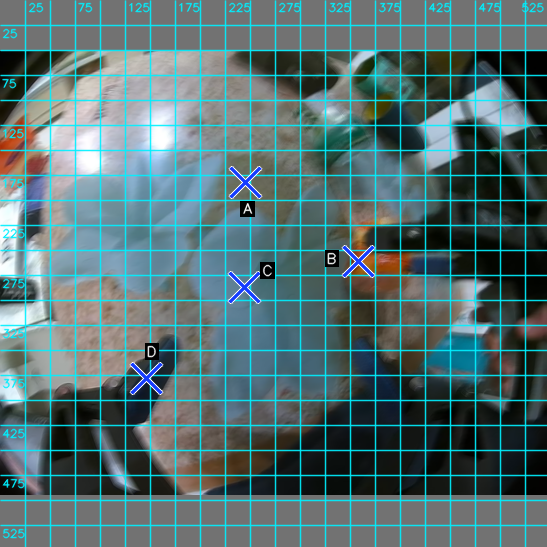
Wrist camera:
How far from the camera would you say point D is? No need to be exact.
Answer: 70 mm
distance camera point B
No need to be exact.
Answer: 175 mm
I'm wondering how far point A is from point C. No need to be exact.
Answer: 101 mm
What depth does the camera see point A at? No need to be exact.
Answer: 187 mm
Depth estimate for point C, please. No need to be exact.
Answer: 181 mm
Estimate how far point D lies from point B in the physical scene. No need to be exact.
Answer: 177 mm
